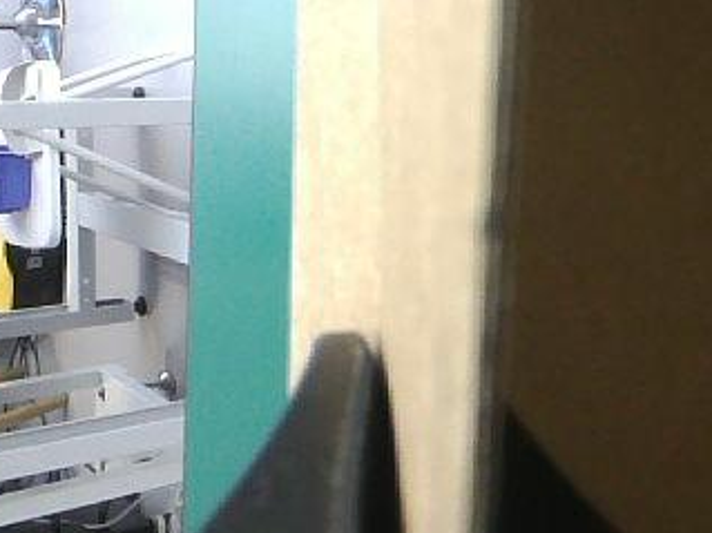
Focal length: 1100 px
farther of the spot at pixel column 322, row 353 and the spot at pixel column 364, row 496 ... spot at pixel column 322, row 353
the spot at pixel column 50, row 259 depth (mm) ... 3801
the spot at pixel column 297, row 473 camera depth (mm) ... 90
